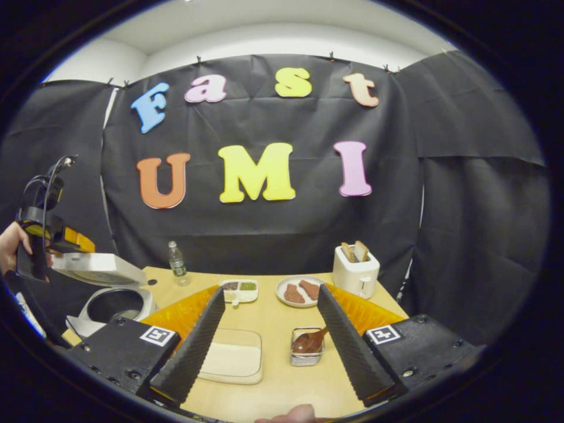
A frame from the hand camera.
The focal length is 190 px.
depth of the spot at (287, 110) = 84 cm.
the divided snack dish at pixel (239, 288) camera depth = 69 cm.
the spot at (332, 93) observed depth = 85 cm.
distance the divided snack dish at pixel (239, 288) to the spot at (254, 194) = 48 cm.
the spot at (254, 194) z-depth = 87 cm.
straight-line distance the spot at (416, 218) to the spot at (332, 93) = 95 cm.
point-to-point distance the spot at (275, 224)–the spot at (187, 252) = 48 cm.
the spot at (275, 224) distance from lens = 88 cm.
